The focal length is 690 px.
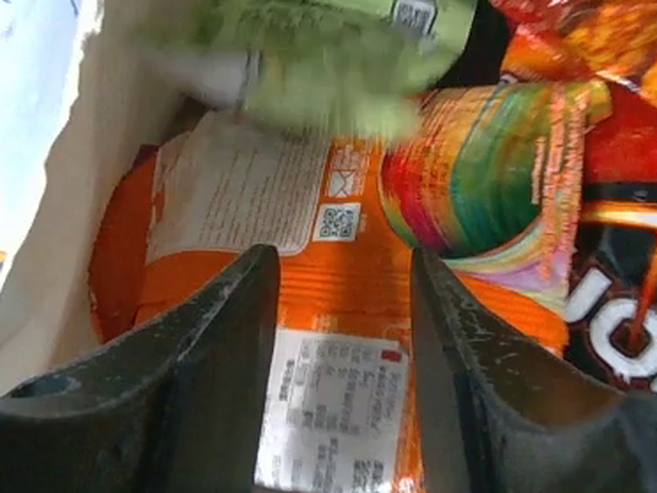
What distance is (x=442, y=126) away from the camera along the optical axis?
0.188m

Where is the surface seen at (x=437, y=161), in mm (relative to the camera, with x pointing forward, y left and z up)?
(184, -29, 23)

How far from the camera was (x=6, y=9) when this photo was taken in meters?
0.351

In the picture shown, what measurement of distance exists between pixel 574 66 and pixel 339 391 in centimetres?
11.1

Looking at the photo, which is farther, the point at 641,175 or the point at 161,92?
the point at 161,92

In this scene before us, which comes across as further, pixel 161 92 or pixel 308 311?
pixel 161 92

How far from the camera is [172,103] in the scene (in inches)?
8.45

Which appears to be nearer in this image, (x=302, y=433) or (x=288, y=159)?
(x=302, y=433)

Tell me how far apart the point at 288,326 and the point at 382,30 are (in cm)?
9.2

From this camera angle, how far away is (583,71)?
0.616ft

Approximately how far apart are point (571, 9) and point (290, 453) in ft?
0.420

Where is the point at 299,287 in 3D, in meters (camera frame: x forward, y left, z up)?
(0.181, 0.007, -0.010)

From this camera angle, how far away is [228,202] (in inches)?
7.64

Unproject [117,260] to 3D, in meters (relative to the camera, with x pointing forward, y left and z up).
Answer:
(0.200, 0.059, -0.004)

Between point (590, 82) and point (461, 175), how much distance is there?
4.6 centimetres

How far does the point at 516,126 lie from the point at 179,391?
122 mm

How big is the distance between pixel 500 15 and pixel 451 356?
0.132 meters

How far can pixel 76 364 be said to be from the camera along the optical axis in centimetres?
8.8

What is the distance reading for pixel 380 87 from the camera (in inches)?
7.69

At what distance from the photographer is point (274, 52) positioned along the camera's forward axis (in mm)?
201

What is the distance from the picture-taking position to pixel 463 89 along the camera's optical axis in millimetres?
194
